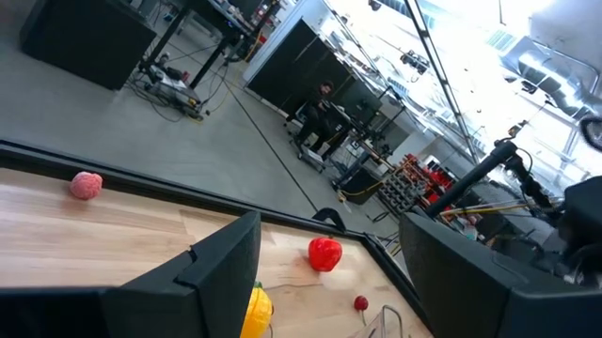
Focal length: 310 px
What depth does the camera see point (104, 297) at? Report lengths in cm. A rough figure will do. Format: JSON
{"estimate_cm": 3}
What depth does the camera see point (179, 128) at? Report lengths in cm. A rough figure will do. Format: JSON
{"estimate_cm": 269}
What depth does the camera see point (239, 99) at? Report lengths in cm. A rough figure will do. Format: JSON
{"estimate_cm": 455}
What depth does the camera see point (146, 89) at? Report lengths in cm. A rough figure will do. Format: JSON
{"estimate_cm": 279}
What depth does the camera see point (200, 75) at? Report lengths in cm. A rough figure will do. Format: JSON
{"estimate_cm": 325}
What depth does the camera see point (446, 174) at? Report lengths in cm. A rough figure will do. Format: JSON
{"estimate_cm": 409}
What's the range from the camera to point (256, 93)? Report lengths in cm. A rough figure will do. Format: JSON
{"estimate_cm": 455}
